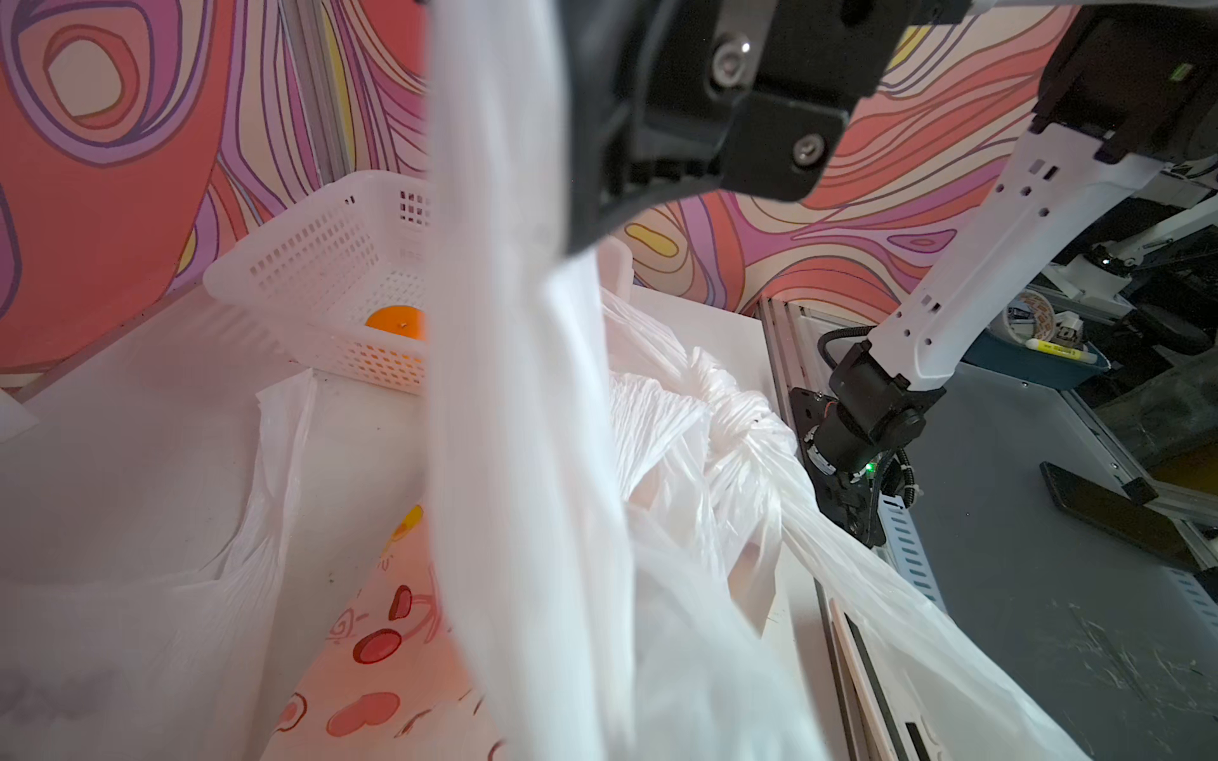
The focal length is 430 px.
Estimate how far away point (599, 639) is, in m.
0.09
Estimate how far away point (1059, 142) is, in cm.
27.7
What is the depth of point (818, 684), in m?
0.34
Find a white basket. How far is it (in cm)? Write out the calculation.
Pixel: (332, 262)
Opposite edges: (313, 366), (318, 190)
Size in pixels = √((318 − 313)² + (366 − 190)²) = 176 px
Real size ≈ 18.5 cm
Distance from the camera = focal length × real size / size in pixels = 430 × 18.5 / 176 = 45.2 cm
